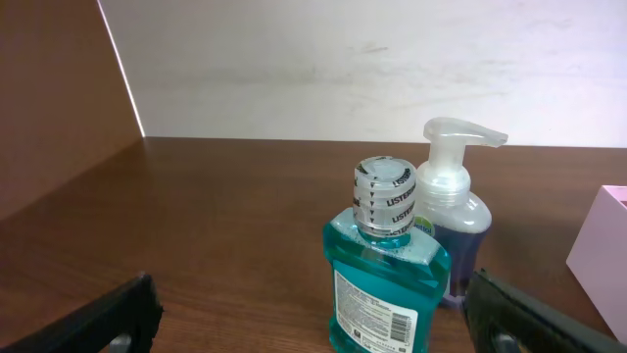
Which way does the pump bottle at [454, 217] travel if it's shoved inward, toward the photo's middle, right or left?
left
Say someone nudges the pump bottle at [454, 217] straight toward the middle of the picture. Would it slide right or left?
left
